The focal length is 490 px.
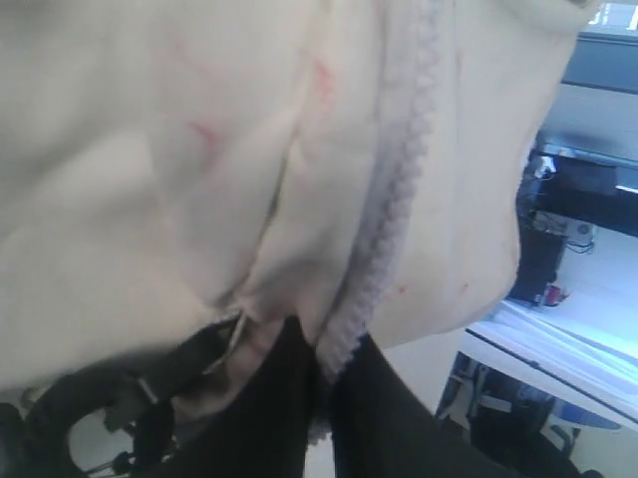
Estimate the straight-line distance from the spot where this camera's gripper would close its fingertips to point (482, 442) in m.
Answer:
2.913

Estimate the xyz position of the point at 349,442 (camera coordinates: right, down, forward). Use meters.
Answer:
(0.005, 0.038, 0.083)

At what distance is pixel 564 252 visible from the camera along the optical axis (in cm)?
342.5

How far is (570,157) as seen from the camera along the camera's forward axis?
10.047ft

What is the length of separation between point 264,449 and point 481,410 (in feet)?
10.496

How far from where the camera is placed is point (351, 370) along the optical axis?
0.295 ft

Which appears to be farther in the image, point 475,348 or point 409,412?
point 475,348

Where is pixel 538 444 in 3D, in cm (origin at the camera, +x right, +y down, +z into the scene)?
(119.7, 123.9, 268.4)

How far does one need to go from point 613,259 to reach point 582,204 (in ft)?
1.511

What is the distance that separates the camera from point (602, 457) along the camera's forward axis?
256.5 cm

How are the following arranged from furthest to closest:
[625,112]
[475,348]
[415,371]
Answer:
[475,348], [625,112], [415,371]

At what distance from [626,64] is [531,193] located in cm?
158.4

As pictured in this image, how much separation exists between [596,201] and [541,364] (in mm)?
1182

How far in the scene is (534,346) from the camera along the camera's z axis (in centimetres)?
289.5

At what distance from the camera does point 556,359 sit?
2.731 meters

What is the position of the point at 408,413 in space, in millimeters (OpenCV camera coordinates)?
(14, 31, 76)

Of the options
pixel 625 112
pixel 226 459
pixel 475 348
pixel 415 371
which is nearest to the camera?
pixel 226 459

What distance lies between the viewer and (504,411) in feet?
9.482

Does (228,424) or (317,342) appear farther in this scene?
(317,342)

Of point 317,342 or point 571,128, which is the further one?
point 571,128

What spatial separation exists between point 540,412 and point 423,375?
8.014 ft

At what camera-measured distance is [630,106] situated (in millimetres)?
1977

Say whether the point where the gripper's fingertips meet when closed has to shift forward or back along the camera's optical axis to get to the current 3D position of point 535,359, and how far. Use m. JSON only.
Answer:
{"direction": "forward", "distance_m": 2.554}

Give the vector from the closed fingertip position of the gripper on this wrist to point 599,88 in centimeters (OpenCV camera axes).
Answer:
(109.7, -53.3, 181.3)

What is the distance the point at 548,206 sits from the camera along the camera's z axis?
3.332 m

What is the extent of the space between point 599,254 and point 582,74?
72.12 inches

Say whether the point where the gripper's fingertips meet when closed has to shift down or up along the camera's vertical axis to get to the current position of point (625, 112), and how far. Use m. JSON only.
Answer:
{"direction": "up", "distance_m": 0.467}
